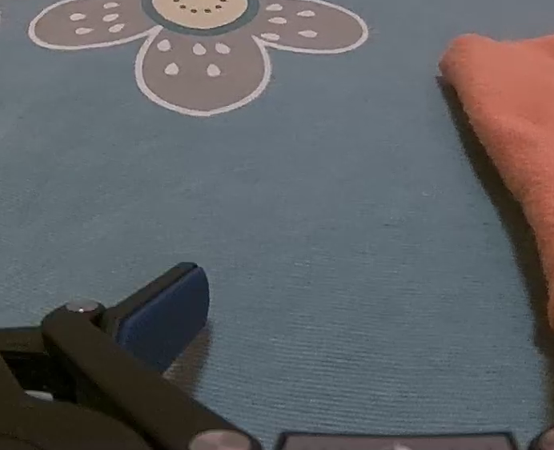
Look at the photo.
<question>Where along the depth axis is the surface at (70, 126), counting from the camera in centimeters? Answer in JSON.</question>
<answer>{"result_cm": 23.0}</answer>
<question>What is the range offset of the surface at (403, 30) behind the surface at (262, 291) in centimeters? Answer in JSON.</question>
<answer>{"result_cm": 10.5}</answer>
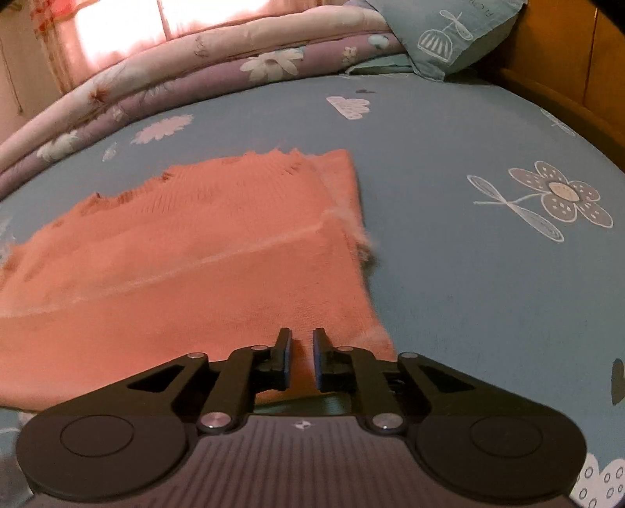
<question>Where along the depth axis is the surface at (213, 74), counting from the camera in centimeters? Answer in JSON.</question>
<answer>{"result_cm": 61.3}</answer>
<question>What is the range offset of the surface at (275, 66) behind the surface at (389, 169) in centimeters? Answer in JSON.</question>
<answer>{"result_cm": 32.6}</answer>
